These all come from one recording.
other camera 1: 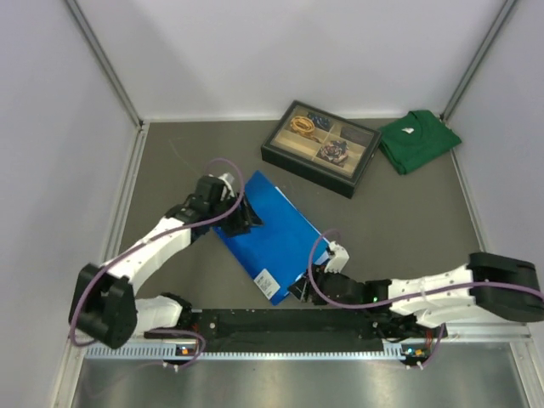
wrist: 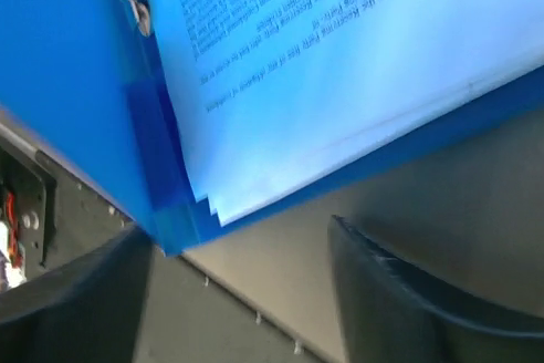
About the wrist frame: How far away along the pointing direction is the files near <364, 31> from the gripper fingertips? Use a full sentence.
The remaining forward travel before the fingers are even with the files near <364, 31> is 4.2 centimetres.
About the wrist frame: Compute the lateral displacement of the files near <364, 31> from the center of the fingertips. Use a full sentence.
Centering the tool tip on the files near <364, 31> calls for a sideways translation of 4.0 centimetres to the right.
